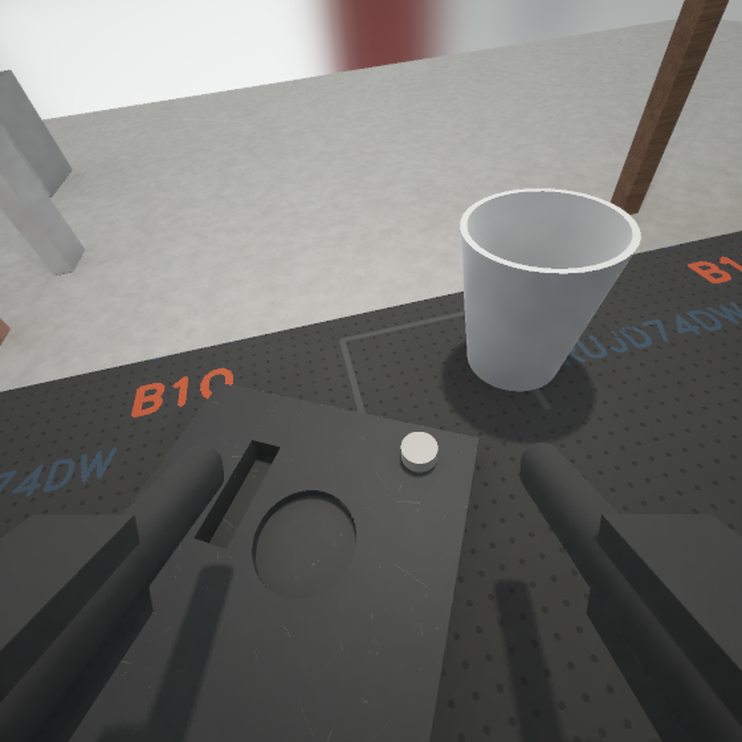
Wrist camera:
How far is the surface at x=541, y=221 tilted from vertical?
8 degrees

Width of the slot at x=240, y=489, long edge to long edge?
0.016 meters

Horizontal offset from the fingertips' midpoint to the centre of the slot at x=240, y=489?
0.065 meters

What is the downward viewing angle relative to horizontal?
47 degrees

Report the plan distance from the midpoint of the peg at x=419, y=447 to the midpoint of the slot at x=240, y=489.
0.082 meters

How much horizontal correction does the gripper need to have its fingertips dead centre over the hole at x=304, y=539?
0.031 meters

